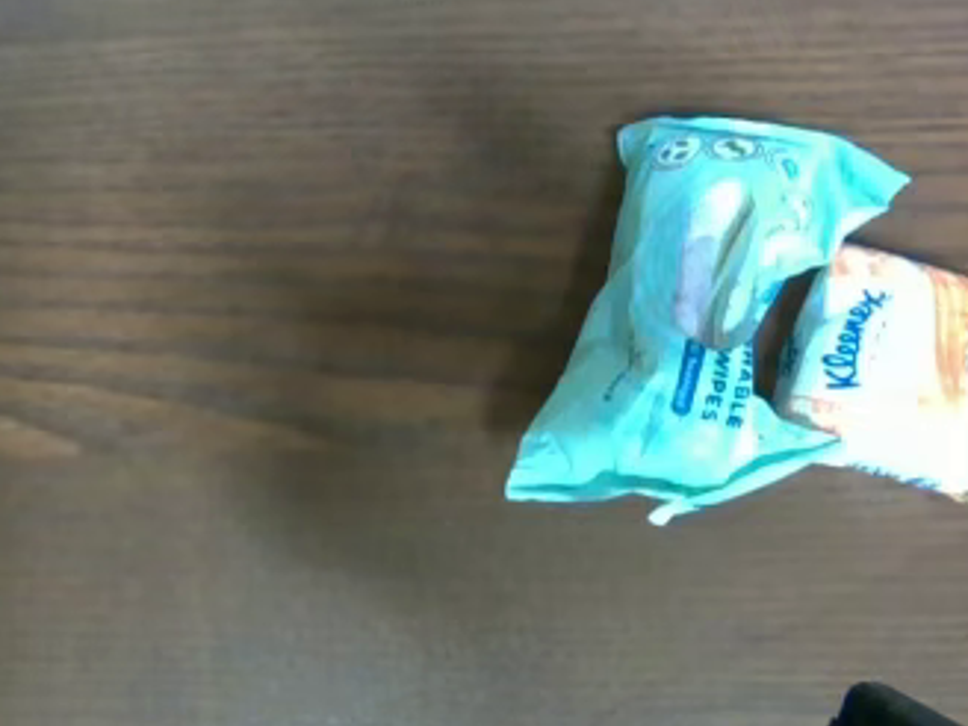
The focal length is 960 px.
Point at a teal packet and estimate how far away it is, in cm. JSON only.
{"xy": [656, 426], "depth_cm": 22.6}
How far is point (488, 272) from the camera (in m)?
0.284
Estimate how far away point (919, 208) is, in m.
0.277
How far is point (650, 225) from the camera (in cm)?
24.3
